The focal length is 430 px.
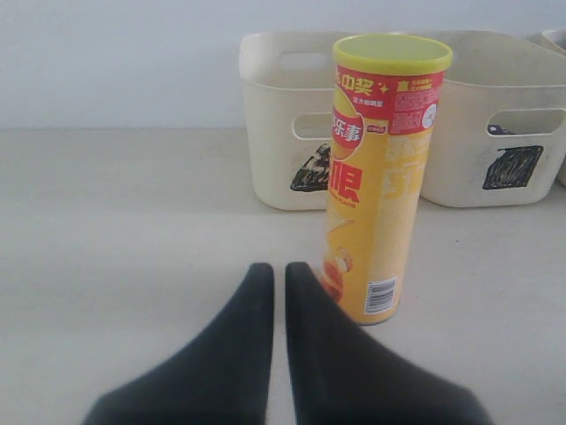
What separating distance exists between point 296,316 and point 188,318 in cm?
28.4

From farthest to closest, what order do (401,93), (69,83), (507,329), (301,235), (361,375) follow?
(69,83)
(301,235)
(507,329)
(401,93)
(361,375)

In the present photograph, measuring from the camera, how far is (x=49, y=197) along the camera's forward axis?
20.09 inches

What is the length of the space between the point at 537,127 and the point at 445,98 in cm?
16.0

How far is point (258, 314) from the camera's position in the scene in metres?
0.086

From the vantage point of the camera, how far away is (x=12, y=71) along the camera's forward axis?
0.629 m

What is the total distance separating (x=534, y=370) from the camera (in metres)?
0.312

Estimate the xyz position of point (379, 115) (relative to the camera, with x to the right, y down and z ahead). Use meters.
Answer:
(0.056, -0.044, 0.247)

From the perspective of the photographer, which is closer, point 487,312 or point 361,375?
point 361,375

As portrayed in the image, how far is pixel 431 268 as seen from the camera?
404mm

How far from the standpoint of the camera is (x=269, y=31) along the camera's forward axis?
1.911ft

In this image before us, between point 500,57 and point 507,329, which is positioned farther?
point 500,57

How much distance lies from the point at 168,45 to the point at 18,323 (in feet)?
1.354

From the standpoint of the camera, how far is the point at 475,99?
1.334 feet

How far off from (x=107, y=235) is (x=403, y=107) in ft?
1.085

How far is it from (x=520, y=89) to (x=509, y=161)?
0.081m

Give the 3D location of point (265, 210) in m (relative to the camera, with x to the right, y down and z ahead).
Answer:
(-0.018, 0.019, 0.486)

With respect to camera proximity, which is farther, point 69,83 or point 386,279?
point 69,83

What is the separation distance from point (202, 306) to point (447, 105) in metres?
0.295

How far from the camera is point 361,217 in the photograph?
29.1 cm

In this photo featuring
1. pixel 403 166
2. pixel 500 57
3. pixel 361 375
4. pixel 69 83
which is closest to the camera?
pixel 361 375

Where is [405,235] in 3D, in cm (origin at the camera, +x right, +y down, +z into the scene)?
(8.6, 2.9, 30.4)

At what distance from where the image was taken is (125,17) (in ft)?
1.947
